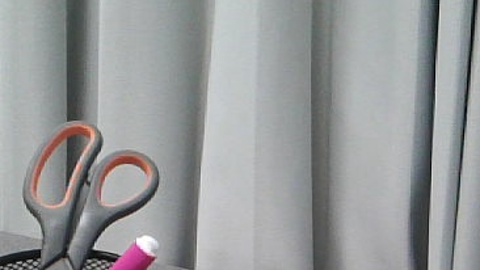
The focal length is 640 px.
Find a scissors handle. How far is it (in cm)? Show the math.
Location: (55, 218)
Edges: (26, 182), (78, 200)
Size in the image = sqrt((78 - 26)^2 + (200 - 182)^2) = 55 px
True size ≈ 3.3 cm
Depth = focal length * true size / size in the image = 640 * 3.3 / 55 = 38.4 cm
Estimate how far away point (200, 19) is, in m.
0.664
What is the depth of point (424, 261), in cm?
65.6
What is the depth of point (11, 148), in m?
0.693
